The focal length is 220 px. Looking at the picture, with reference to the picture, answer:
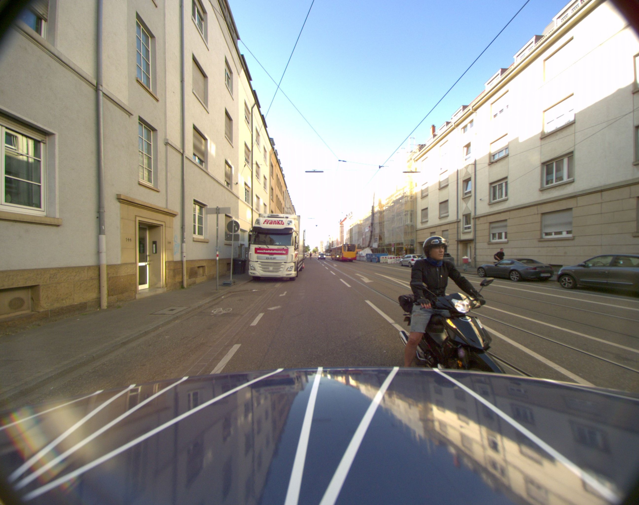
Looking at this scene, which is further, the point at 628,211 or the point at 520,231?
the point at 520,231

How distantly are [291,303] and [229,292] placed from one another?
118 inches

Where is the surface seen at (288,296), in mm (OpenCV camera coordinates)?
(-1242, 1597, 8633)

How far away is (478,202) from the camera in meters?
19.7

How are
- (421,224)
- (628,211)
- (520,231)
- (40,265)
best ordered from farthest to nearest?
1. (421,224)
2. (520,231)
3. (628,211)
4. (40,265)

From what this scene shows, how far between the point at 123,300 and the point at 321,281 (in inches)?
347

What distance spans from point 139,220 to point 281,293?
531cm

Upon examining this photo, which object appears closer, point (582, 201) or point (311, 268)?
point (582, 201)

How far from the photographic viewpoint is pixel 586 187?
12028 mm

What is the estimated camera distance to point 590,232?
11.8 m

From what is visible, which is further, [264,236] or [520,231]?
[520,231]

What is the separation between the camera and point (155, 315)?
569cm

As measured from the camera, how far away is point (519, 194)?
51.9ft

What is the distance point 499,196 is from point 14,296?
24.6 meters

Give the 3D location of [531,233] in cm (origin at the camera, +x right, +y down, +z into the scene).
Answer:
(1409, -146, 1502)

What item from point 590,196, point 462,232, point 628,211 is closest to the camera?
point 628,211

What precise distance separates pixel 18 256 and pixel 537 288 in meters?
17.4

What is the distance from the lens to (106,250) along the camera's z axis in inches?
227

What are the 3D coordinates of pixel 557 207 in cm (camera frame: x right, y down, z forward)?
(1414, -286, 1341)

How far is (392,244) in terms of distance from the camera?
34.8 metres

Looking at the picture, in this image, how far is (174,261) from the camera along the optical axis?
8701 mm

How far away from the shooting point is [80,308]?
5.10 meters

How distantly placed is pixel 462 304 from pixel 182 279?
9.68 m
